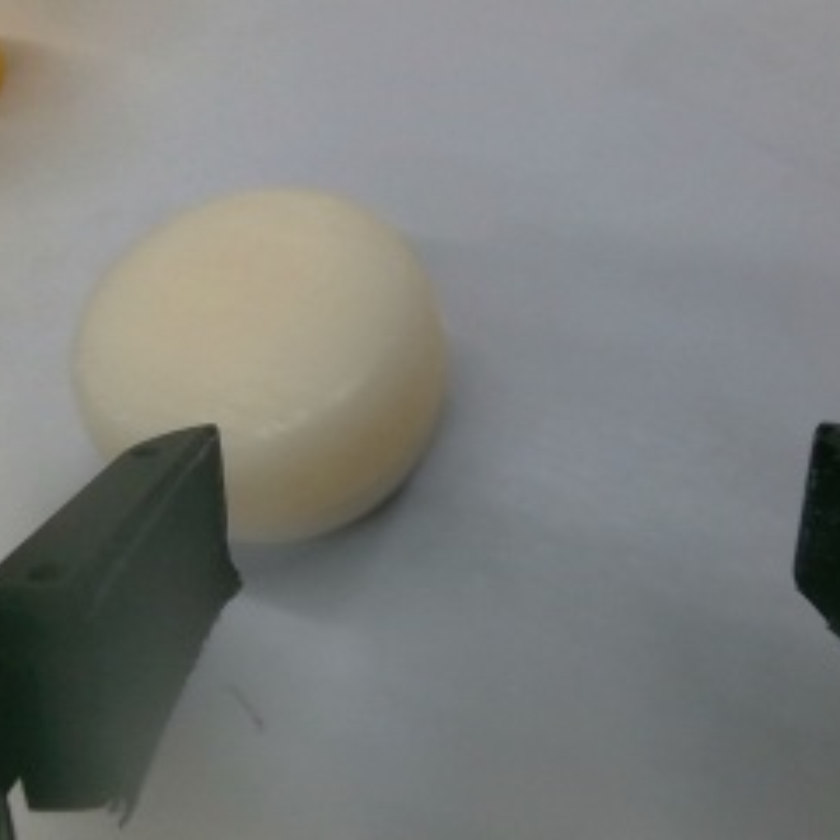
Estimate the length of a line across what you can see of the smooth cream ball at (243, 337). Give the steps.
Physical size ≈ 6.6 cm
Opposite edges: (122, 261), (421, 450)
Apparent size = √((421 − 122)² + (450 − 261)²) = 354 px
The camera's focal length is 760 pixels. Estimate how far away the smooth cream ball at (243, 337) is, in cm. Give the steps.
Depth = focal length × physical size ÷ apparent size = 760 × 6.6 ÷ 354 = 14.2 cm
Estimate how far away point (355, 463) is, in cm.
12.7
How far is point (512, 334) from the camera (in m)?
0.166
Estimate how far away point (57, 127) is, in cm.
22.1
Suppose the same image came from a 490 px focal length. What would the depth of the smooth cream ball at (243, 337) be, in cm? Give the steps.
Depth = focal length × physical size ÷ apparent size = 490 × 6.6 ÷ 354 = 9.1 cm
